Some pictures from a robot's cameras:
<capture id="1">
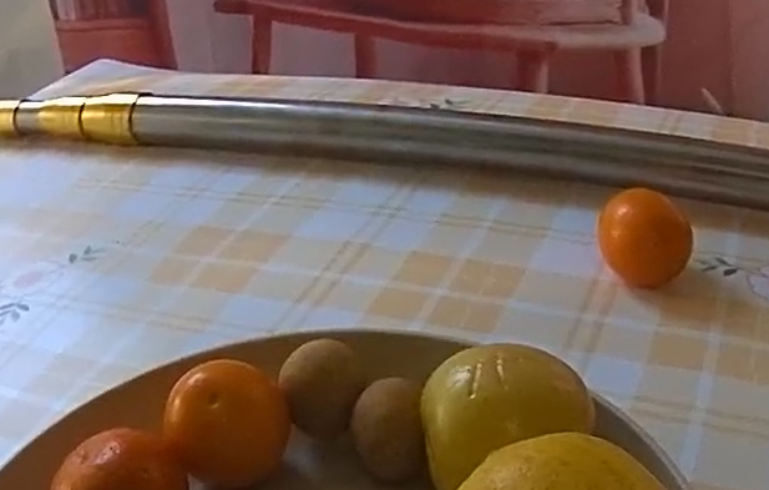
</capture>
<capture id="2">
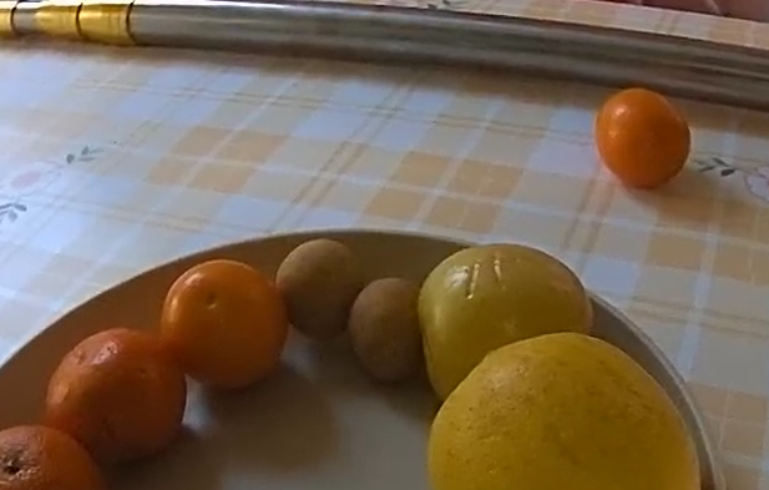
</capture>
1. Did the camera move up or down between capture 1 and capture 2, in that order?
down
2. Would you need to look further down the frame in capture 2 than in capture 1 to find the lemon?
no
